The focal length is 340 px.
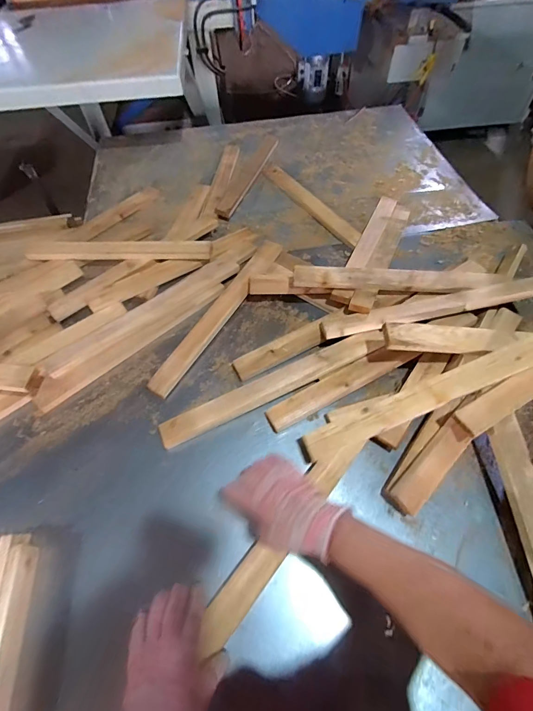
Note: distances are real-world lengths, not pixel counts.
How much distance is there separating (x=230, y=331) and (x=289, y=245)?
335mm

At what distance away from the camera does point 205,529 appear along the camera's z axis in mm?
608

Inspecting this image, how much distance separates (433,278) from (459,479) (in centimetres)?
45.0

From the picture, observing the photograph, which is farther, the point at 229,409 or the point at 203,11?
the point at 203,11

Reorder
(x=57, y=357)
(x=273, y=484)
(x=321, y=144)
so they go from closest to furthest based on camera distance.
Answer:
(x=273, y=484), (x=57, y=357), (x=321, y=144)

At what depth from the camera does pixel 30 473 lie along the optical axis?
66.2 centimetres

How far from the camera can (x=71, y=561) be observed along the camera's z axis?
584 mm

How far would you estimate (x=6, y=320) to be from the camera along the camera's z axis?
828 mm

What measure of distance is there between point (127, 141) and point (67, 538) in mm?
1426

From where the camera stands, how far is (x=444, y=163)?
127.8 cm

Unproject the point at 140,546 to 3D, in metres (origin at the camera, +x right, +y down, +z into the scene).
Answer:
(-0.222, 0.335, 0.595)

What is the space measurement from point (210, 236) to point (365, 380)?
640 millimetres

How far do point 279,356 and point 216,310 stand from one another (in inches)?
7.81

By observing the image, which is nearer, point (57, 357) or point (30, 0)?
point (57, 357)

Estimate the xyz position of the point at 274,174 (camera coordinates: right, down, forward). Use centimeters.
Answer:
(2.9, -64.1, 119.7)

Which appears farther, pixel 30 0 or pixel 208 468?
pixel 30 0

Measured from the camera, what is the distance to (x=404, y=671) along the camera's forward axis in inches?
19.42

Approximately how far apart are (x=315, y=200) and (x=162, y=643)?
3.729 ft

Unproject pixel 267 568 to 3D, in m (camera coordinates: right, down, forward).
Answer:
(0.001, 0.336, 0.536)

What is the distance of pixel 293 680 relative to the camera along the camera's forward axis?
19.37 inches

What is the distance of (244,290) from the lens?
851 millimetres

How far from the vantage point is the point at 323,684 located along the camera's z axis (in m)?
0.487

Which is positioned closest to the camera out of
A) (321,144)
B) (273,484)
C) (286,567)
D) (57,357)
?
(273,484)
